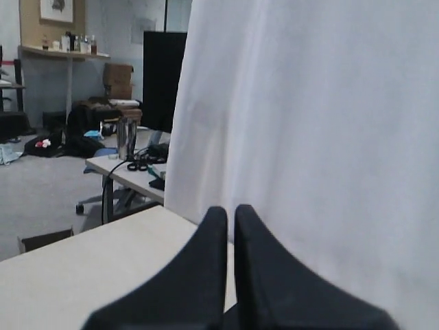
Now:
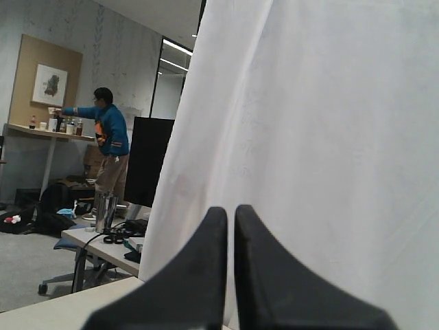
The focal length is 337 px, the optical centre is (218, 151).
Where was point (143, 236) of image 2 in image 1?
[166, 161]
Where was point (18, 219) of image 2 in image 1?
[49, 143]
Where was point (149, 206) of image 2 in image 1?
[169, 133]
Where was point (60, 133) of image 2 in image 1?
[75, 52]
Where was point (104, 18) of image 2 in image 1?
out of view
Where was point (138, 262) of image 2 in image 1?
[162, 190]
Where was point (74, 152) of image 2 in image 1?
[92, 72]
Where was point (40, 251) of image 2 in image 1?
[74, 172]
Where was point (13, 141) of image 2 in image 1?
[30, 64]
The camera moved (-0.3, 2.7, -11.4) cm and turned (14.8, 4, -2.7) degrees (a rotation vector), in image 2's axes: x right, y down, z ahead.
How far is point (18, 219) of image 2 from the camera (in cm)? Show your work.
Same point in image 1: (49, 143)
Lens distortion: small
Without the rotation = (49, 143) rotated by (-14.8, -4, 2.7) degrees = (12, 224)
Disparity in x = 12 − 18 = -6 px, too small to triangulate
Estimated depth ≈ 348.6 cm
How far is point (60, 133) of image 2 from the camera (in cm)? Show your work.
Same point in image 1: (75, 52)
Lens distortion: small
Without the rotation = (75, 52) rotated by (-14.8, -4, 2.7) degrees = (56, 133)
Disparity in x = 56 − 60 = -4 px, too small to triangulate
Estimated depth ≈ 413.2 cm
